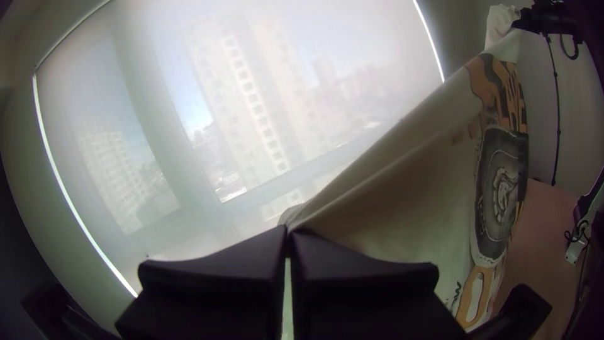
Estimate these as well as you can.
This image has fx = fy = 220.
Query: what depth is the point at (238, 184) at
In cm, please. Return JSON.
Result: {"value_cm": 75.7}
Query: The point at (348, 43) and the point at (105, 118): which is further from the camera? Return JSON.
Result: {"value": "point at (348, 43)"}
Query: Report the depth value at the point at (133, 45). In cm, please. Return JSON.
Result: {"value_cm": 53.5}
